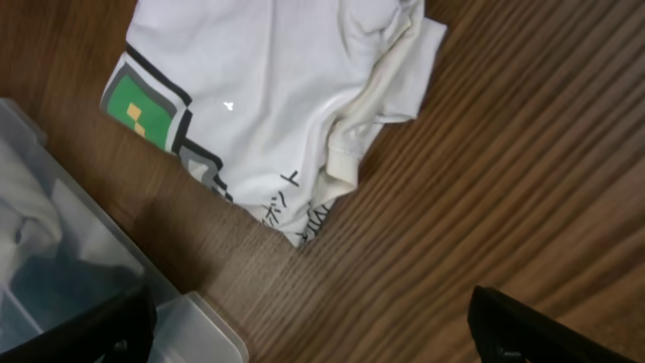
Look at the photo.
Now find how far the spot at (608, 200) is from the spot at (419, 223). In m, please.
0.090m
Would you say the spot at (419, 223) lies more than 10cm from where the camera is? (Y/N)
Y
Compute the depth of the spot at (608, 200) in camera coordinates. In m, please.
0.158m
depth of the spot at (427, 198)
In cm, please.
18.9cm
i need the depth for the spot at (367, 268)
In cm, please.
20.9cm
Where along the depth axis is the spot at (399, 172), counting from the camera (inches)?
7.6in
